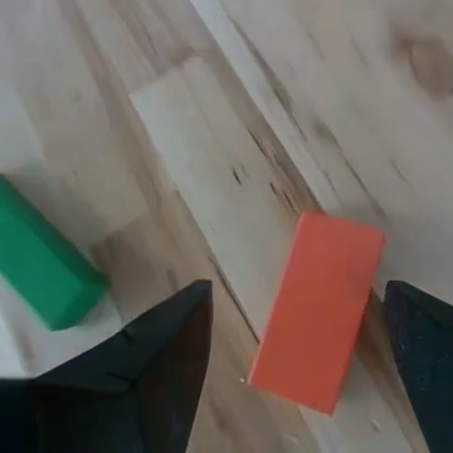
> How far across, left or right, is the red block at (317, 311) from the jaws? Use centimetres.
0.6 centimetres to the right
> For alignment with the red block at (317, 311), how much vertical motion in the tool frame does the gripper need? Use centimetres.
1.5 centimetres down
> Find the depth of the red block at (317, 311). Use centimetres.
13.3 centimetres
